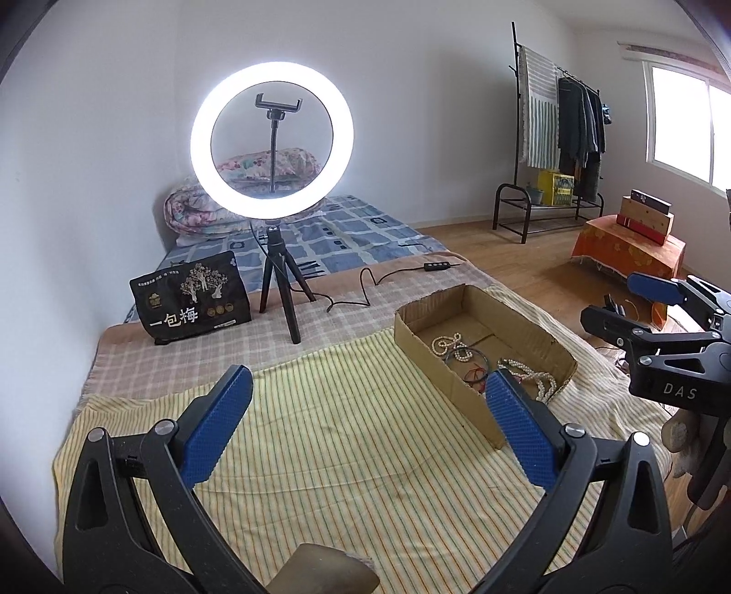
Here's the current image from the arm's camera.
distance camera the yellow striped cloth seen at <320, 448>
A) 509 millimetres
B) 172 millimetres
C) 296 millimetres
C
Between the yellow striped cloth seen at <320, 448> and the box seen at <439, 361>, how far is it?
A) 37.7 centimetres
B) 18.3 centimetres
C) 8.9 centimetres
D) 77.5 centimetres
B
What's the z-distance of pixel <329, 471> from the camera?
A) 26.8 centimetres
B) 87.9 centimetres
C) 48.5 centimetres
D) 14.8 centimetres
A
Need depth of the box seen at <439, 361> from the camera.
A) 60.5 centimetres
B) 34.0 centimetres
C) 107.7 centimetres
B
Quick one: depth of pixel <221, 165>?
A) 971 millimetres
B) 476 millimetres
A
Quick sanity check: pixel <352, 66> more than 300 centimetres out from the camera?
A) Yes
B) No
B
